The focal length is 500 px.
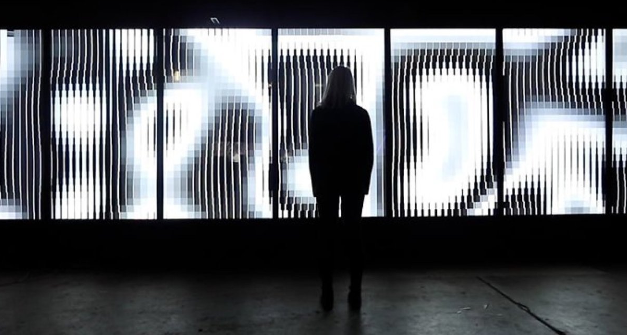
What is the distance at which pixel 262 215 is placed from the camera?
18.4ft

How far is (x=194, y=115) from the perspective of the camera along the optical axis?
5.52 meters

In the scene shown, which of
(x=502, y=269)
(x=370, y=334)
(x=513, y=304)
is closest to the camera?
(x=370, y=334)

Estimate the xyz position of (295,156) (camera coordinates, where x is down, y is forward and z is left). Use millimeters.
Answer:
(-125, 5618, 197)

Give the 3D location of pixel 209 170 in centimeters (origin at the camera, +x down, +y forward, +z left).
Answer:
(3, 555, 116)

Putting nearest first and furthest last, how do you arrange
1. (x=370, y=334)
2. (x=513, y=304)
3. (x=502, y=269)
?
(x=370, y=334) < (x=513, y=304) < (x=502, y=269)

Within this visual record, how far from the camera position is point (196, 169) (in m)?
5.56

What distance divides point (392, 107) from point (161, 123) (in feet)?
8.49

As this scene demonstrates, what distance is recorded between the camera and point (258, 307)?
4.00 m

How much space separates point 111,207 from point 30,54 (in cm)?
193

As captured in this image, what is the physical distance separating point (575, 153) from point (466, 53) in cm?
170

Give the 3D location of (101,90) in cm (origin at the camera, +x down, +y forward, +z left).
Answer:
(-86, 556, 236)

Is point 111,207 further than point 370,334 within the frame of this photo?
Yes

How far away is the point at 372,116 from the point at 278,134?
1089 millimetres

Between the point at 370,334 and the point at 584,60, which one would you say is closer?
the point at 370,334

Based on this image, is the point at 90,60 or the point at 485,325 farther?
the point at 90,60

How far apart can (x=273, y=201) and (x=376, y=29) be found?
2260 mm

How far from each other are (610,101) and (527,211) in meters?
1.56

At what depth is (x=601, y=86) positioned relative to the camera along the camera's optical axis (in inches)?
223

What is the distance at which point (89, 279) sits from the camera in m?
5.01

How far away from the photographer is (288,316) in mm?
3759

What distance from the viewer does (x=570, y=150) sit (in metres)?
5.66

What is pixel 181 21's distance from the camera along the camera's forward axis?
18.2 feet
